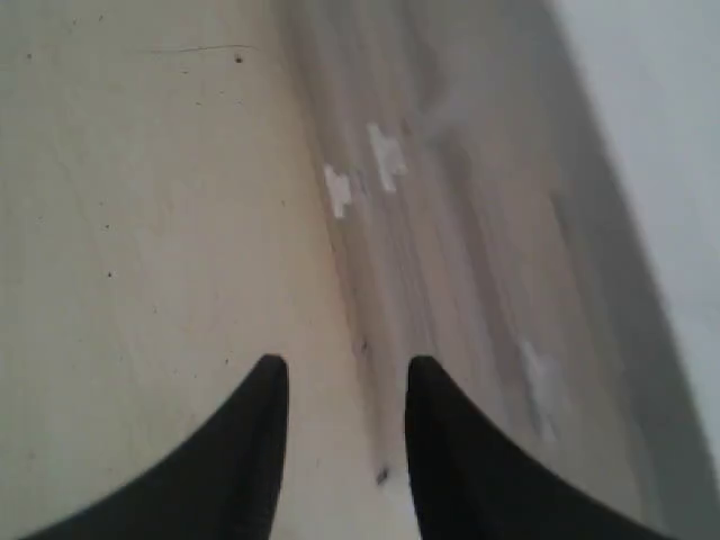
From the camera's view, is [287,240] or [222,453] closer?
[222,453]

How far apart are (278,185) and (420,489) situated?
0.267m

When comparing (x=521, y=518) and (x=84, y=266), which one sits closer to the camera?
(x=521, y=518)

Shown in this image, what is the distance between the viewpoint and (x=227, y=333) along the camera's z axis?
0.326 meters

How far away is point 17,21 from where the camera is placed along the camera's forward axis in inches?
12.58

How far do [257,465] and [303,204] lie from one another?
0.278 metres

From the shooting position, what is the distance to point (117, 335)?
0.309m

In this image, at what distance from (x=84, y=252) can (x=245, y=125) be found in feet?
0.394

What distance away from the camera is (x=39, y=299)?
30.0cm

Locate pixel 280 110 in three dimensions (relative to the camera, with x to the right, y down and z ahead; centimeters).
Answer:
(-5.0, -8.8, 35.8)

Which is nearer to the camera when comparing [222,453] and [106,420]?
[222,453]

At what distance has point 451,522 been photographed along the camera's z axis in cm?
7.9

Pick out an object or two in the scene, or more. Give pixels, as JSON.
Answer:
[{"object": "drawer handle", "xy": [385, 155]}]

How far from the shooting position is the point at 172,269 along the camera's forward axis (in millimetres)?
323

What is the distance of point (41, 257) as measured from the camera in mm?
304

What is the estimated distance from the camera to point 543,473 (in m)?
0.076

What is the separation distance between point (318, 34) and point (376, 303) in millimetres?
181

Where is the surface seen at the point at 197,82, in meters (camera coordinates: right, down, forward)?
(-0.100, -0.102, 0.345)
